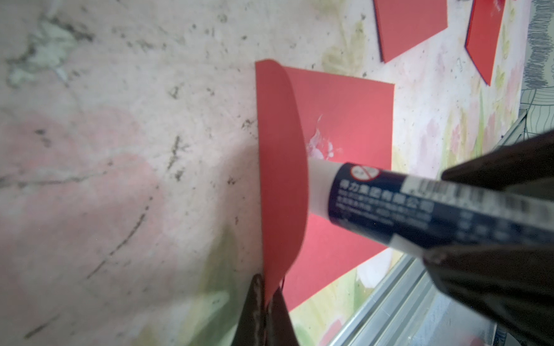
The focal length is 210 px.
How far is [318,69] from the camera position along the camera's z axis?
10.4 cm

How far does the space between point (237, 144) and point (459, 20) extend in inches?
10.00

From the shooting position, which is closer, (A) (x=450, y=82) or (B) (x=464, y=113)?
(A) (x=450, y=82)

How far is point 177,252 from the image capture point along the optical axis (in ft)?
0.244

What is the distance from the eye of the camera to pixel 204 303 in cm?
8.3

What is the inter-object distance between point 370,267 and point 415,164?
0.090 meters

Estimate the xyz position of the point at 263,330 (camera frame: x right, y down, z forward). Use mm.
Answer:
(-5, 50, 74)

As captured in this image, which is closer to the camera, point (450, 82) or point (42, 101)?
point (42, 101)

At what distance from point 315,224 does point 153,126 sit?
8.8 cm

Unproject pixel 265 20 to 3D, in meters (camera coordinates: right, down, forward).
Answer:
(-0.005, -0.057, 0.083)

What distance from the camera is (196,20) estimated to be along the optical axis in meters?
0.068

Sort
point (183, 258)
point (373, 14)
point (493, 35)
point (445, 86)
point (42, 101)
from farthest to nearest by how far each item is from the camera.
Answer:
point (493, 35), point (445, 86), point (373, 14), point (183, 258), point (42, 101)

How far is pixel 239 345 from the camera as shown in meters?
0.062

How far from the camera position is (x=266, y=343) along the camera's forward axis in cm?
6.9

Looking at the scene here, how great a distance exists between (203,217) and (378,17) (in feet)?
0.465

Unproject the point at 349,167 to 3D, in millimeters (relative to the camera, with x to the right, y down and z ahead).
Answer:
(28, -2, 84)

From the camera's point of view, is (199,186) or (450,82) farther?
(450,82)

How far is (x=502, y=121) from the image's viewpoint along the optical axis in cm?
37.1

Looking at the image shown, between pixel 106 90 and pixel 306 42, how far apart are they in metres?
0.082

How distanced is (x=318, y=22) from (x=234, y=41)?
0.047 meters

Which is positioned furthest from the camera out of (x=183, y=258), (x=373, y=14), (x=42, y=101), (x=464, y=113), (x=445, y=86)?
(x=464, y=113)

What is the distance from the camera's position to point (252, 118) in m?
0.085

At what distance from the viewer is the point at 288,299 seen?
0.113 metres
